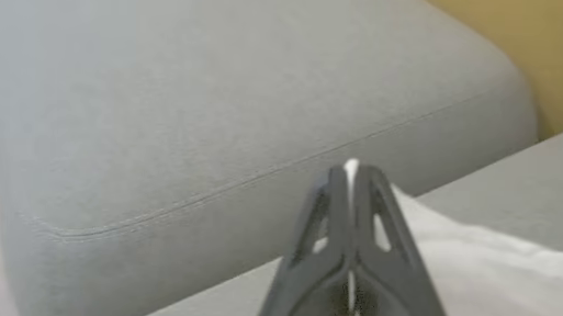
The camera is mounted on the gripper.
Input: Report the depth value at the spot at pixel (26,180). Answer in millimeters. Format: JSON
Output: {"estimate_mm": 498}
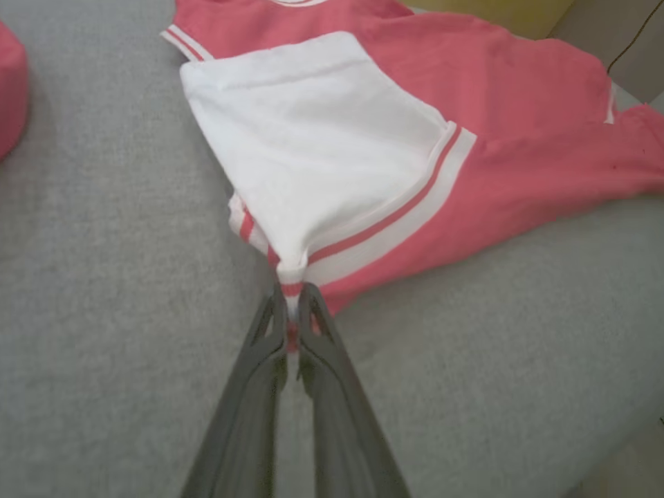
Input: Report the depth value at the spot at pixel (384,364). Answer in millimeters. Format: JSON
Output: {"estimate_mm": 139}
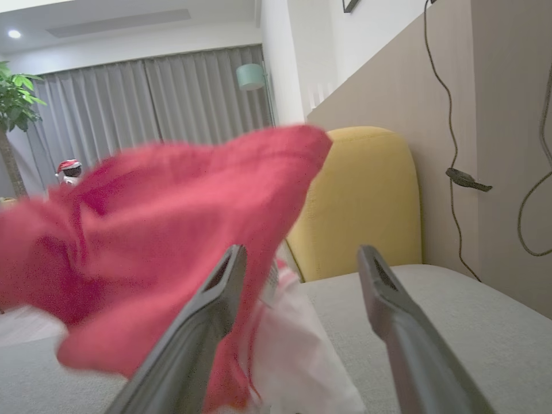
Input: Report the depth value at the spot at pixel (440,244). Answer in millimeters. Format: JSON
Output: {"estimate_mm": 646}
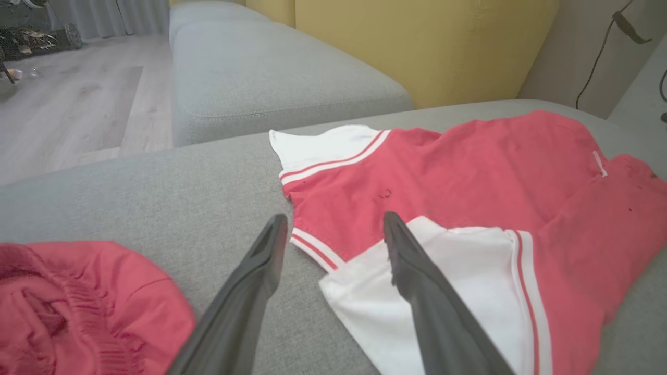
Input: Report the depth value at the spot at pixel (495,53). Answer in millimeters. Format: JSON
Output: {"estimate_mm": 586}
